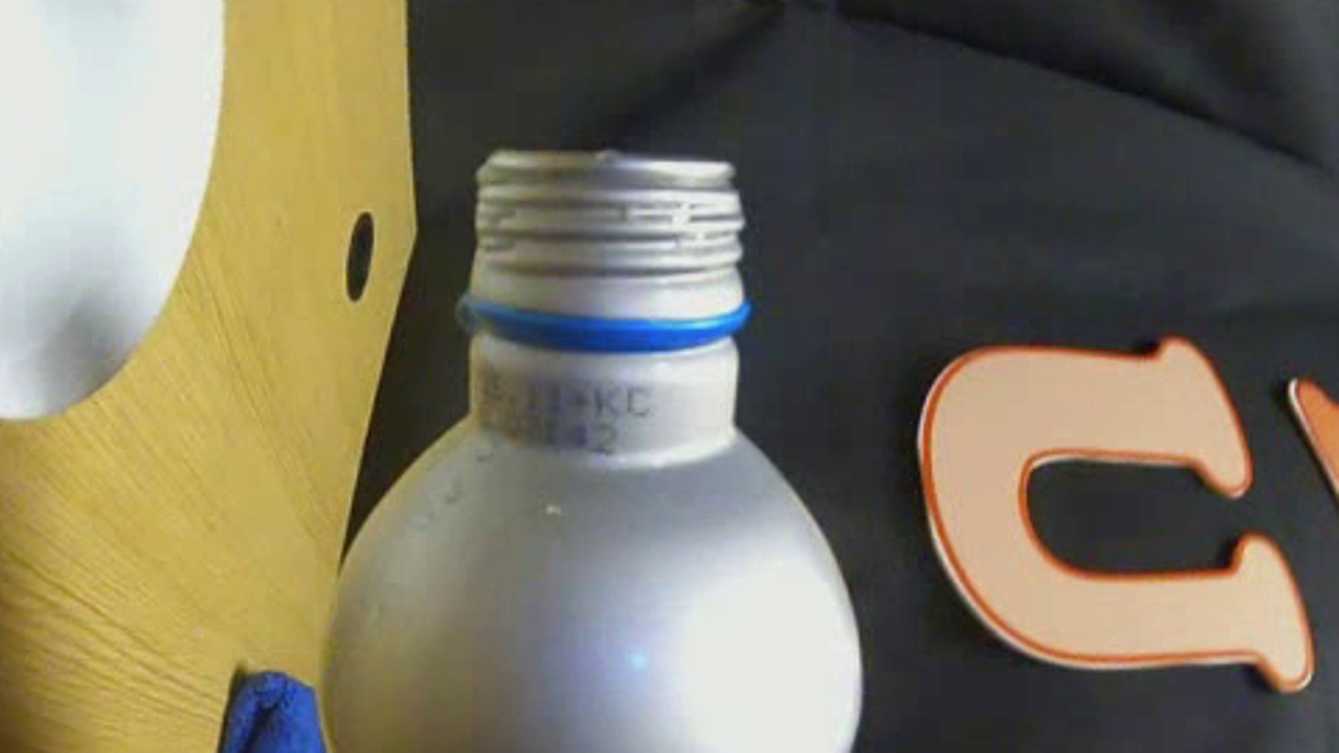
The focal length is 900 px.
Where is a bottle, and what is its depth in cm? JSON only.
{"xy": [589, 653], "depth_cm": 7.5}
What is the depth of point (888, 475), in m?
0.548
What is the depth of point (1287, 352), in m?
0.643
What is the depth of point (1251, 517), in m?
0.545
